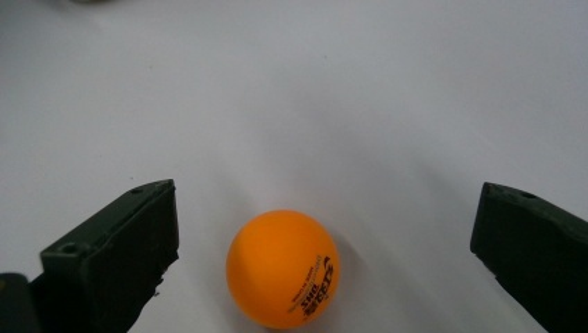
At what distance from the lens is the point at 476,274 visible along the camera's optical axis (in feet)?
0.399

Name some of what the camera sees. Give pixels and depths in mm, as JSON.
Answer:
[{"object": "ball", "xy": [282, 269], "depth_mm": 91}]

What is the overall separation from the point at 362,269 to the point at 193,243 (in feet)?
0.238

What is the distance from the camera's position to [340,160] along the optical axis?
0.147m

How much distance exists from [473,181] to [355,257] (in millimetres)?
68

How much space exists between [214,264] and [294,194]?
1.81 inches

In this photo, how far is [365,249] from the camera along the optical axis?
127mm

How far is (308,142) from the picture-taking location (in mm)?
152

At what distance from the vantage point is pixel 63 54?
18.4 centimetres

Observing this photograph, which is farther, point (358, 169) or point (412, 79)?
point (412, 79)

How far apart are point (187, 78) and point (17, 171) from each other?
96 millimetres

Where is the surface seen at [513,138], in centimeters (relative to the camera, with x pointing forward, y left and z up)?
(15.0, -11.1, 1.5)

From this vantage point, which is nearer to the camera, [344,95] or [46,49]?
[344,95]

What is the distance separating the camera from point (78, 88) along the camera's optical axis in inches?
6.76

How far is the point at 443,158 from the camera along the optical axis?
0.146m

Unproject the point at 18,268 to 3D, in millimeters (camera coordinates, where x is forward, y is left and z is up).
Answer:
(127, 116, -43)

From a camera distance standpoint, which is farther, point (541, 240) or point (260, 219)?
point (260, 219)

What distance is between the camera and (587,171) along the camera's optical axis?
140mm
